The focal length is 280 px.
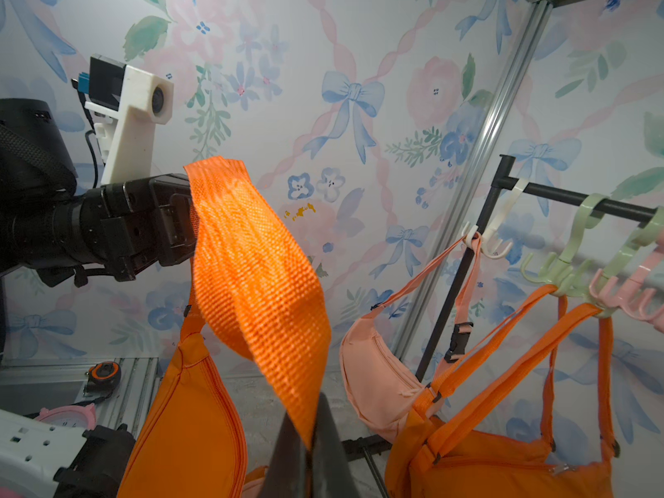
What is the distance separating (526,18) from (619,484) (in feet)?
2.905

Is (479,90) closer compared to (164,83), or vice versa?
(164,83)

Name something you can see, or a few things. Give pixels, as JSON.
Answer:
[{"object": "strap", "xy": [256, 276]}]

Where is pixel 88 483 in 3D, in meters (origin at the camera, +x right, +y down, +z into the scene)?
(-0.282, 0.253, 0.303)

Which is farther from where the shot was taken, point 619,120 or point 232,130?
point 619,120

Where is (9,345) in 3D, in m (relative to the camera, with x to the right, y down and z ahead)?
(-0.685, 0.192, 0.545)

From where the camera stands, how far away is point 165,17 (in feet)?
1.414

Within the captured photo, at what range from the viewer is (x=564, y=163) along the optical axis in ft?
2.057

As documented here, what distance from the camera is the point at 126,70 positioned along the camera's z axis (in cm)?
19.1

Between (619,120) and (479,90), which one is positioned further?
(479,90)

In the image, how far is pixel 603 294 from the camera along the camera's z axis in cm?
35.8

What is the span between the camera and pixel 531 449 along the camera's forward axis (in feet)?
1.576

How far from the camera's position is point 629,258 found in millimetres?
348

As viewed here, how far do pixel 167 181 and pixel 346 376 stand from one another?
53.4 centimetres

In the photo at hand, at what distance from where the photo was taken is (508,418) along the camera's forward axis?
65.8 centimetres

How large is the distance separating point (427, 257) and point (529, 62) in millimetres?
506

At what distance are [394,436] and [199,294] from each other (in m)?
0.541

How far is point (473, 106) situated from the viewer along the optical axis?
717mm
